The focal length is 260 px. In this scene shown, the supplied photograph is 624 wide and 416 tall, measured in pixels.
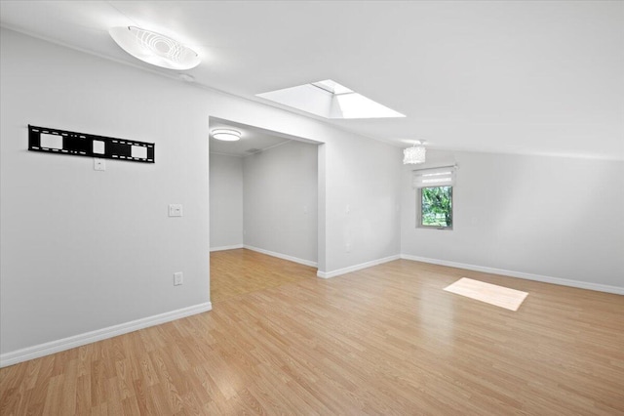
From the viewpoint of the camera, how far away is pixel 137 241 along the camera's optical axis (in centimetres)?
256

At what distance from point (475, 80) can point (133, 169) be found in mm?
3112

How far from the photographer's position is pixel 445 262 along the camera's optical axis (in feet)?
17.3

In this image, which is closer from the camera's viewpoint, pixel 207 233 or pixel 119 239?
pixel 119 239

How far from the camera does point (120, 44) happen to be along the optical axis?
184 cm

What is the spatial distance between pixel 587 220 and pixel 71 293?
6.32 m

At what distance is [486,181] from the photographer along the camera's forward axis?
4.78 metres

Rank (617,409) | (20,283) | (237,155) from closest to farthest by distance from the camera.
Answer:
(617,409) < (20,283) < (237,155)

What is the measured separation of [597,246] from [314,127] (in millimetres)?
4478

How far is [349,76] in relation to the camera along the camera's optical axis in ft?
7.78

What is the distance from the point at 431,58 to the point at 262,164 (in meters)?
5.18

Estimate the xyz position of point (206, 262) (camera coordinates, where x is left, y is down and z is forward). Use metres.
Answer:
(1.22, 0.62, 3.03)

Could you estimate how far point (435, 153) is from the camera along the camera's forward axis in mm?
5363

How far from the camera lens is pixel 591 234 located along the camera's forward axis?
12.7ft

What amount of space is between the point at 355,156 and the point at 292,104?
1.69m

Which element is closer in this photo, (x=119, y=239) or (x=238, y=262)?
(x=119, y=239)

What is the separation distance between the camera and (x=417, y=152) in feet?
13.8

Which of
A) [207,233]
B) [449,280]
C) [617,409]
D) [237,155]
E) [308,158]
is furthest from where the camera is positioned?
[237,155]

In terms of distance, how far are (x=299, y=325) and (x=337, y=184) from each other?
2462 mm

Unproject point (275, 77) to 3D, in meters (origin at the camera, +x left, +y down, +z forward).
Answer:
(0.35, -1.26, 2.56)

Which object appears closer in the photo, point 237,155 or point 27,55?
point 27,55

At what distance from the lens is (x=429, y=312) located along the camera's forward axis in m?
3.03

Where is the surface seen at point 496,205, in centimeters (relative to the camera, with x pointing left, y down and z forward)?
(-326, -4, 466)
